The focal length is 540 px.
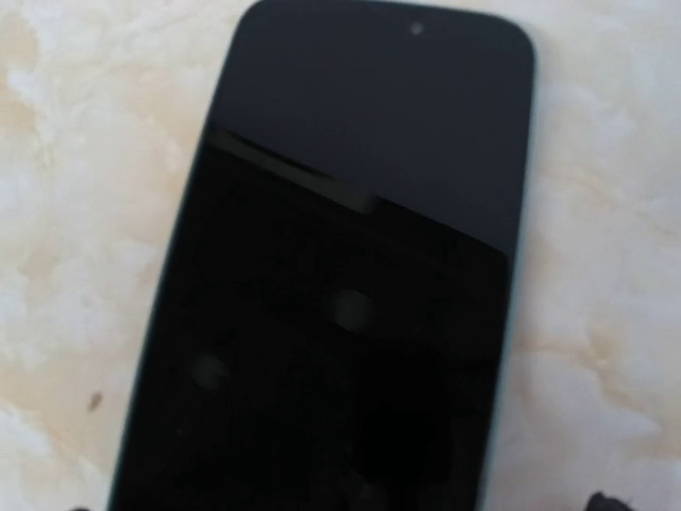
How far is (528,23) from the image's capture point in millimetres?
128

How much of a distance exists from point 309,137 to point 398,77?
24 millimetres

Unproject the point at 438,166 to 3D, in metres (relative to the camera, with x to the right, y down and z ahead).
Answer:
(0.021, -0.018, 0.109)

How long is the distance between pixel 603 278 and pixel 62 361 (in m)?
0.12

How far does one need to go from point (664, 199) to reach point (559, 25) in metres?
0.05

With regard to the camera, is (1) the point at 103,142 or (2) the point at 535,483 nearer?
(2) the point at 535,483

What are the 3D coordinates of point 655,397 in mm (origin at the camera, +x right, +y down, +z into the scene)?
(67, 29, 101)

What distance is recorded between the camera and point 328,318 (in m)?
0.10

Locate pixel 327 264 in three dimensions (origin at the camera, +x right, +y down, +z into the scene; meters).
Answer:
(-0.002, 0.002, 0.106)

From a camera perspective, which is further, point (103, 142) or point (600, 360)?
point (103, 142)

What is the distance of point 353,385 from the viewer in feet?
0.33

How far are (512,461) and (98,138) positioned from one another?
12.2 centimetres

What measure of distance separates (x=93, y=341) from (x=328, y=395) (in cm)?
5.6

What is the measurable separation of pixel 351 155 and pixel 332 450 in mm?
59

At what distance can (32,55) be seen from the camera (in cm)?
14.0

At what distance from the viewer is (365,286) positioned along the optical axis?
4.10 inches

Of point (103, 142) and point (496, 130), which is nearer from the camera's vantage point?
point (496, 130)

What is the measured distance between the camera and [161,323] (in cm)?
10.7

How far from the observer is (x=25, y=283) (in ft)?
0.40

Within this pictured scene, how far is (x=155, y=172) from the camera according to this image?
0.411 ft

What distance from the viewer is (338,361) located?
0.332 ft
